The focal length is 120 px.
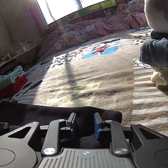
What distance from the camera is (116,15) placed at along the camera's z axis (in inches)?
48.30

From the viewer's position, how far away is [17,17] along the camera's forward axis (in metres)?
1.791

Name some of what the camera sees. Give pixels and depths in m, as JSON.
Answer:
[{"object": "cartoon-print blanket", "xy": [95, 78], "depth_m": 0.330}, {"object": "pink duvet", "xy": [103, 27], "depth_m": 1.207}, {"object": "black garment", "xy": [54, 114], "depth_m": 0.204}]

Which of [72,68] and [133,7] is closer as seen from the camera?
[72,68]

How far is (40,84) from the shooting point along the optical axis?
47.2 centimetres

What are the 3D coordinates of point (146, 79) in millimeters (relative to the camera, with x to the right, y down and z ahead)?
(132, -11, 233)

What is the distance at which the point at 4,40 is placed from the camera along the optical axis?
1.919m

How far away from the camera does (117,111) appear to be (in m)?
0.153

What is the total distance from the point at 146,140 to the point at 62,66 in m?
0.574

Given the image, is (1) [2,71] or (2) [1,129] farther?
(1) [2,71]

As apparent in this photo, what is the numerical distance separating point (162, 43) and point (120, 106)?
122 mm

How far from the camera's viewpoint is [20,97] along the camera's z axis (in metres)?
0.439

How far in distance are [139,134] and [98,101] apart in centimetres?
16.6

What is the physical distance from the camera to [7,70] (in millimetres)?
1732

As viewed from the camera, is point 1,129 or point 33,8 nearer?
point 1,129

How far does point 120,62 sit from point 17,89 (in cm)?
49.2

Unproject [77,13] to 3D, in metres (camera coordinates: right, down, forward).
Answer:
(-0.090, -0.974, 1.494)

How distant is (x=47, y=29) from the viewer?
175.2 cm
